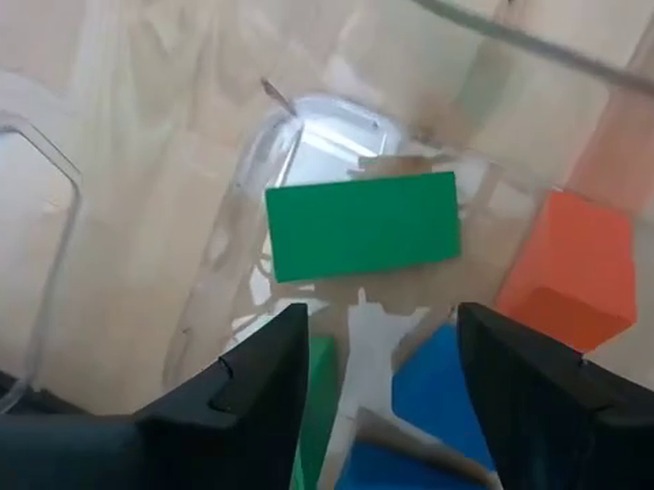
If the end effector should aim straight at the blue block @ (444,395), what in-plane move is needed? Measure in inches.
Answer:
right: 1 inch / down: 2 inches
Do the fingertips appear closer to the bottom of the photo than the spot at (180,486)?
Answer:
no
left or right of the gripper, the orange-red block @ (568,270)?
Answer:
right
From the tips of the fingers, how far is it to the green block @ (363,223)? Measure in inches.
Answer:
2 inches
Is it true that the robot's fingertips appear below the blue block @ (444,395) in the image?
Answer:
no
